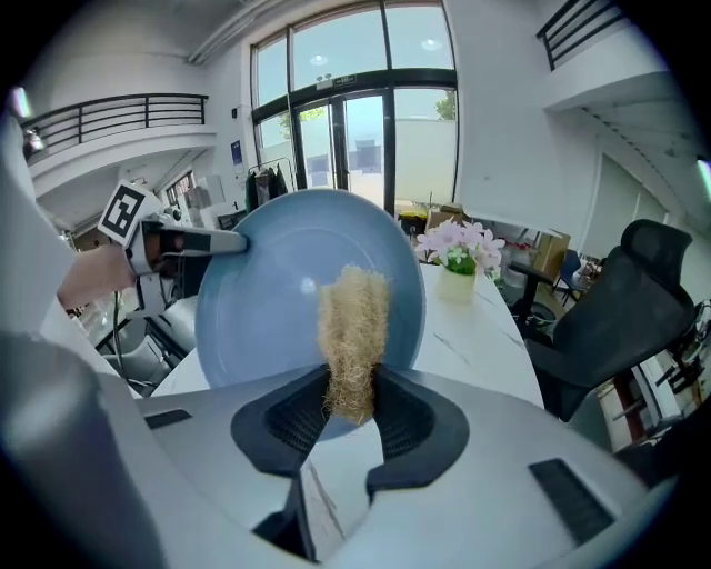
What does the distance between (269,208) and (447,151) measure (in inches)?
109.19

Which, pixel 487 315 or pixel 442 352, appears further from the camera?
pixel 487 315

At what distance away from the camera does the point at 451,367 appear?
9.86 inches

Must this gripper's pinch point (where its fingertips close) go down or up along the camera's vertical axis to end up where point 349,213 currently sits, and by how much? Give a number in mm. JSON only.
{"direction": "up", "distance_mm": 120}

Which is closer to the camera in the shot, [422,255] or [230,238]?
[230,238]

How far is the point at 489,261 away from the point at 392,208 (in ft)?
8.18

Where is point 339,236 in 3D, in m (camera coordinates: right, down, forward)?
(-0.014, -0.047, 0.170)

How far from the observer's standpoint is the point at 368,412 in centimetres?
8.9

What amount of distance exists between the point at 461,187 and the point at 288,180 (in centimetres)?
278.6

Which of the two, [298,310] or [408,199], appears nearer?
[298,310]

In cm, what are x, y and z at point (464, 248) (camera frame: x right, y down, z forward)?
(23.1, -6.9, 30.6)

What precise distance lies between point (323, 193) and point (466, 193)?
96.81 inches

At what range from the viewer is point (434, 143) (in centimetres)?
182.7

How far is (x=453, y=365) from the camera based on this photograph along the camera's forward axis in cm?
25.3

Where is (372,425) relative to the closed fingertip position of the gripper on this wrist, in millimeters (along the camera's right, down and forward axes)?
(34, 145, 82)

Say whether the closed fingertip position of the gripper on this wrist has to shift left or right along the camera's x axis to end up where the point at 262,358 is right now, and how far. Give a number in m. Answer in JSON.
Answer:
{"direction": "left", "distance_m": 0.098}

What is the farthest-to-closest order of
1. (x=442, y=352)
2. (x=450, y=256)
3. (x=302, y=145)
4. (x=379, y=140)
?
(x=302, y=145), (x=379, y=140), (x=450, y=256), (x=442, y=352)

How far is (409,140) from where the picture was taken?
6.311ft

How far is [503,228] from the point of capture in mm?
1572

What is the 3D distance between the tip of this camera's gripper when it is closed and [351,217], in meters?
0.13

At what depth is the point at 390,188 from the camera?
7.685ft

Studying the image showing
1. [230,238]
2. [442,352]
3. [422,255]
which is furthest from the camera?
[422,255]

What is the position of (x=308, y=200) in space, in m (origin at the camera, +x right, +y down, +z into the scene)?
(-0.050, -0.091, 0.174)

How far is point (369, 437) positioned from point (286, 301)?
0.685 feet

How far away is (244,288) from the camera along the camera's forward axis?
192mm

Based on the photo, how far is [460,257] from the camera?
0.31m

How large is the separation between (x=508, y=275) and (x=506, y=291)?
20.4cm
